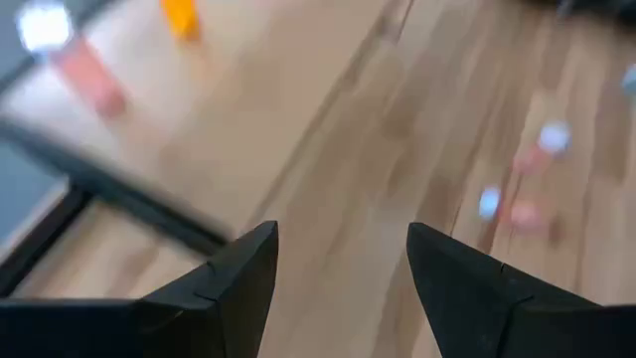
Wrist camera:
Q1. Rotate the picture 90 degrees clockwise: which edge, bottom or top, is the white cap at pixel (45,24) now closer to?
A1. top

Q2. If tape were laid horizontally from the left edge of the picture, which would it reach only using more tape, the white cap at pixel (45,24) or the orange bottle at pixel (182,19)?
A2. the orange bottle

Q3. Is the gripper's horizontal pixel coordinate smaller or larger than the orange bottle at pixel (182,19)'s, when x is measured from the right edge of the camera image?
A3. smaller

